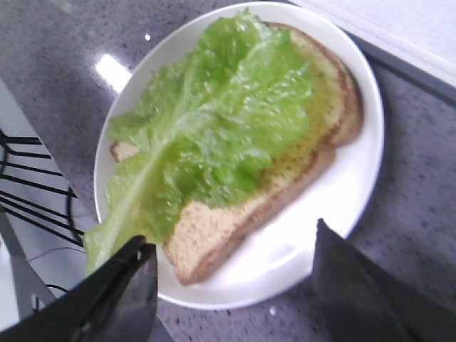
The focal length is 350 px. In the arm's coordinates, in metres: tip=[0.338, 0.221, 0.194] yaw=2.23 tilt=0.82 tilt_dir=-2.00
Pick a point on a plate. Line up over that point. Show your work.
Plate: at (274, 258)
Where the gripper would land: (293, 267)
Error right in the image: about -0.012 m
Error up in the image: about 0.006 m
Image right, in the arm's axes = (cos(yaw), sin(yaw)) = (cos(2.23), sin(2.23)) = (-0.612, 0.790)
Image up, in the arm's axes = (-sin(yaw), cos(yaw)) = (-0.790, -0.612)
Move = error right * image right + error up * image up = -0.012 * (-0.612, 0.790) + 0.006 * (-0.790, -0.612) = (0.003, -0.013) m
New position = tip + move = (0.338, 0.221) + (0.003, -0.013) = (0.341, 0.208) m
Length of the move = sqrt(0.003^2 + (-0.013)^2) = 0.013 m
Lined up before the move (within 0.02 m)? 0.013 < 0.02, so yes
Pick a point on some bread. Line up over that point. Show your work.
Bread: at (208, 234)
Where the gripper would land: (293, 267)
Error right in the image: about -0.043 m
Error up in the image: about 0.018 m
Image right, in the arm's axes = (cos(yaw), sin(yaw)) = (cos(2.23), sin(2.23)) = (-0.612, 0.790)
Image up, in the arm's axes = (-sin(yaw), cos(yaw)) = (-0.790, -0.612)
Move = error right * image right + error up * image up = -0.043 * (-0.612, 0.790) + 0.018 * (-0.790, -0.612) = (0.012, -0.045) m
New position = tip + move = (0.338, 0.221) + (0.012, -0.045) = (0.350, 0.176) m
Length of the move = sqrt(0.012^2 + (-0.045)^2) = 0.047 m
Lined up before the move (within 0.02 m)? 0.047 >= 0.02, so no
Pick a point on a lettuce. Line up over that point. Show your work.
Lettuce: at (217, 112)
Where the gripper would land: (293, 267)
Error right in the image: about -0.026 m
Error up in the image: about 0.078 m
Image right, in the arm's axes = (cos(yaw), sin(yaw)) = (cos(2.23), sin(2.23)) = (-0.612, 0.790)
Image up, in the arm's axes = (-sin(yaw), cos(yaw)) = (-0.790, -0.612)
Move = error right * image right + error up * image up = -0.026 * (-0.612, 0.790) + 0.078 * (-0.790, -0.612) = (-0.046, -0.068) m
New position = tip + move = (0.338, 0.221) + (-0.046, -0.068) = (0.292, 0.153) m
Length of the move = sqrt((-0.046)^2 + (-0.068)^2) = 0.082 m
Lined up before the move (within 0.02 m)? 0.082 >= 0.02, so no
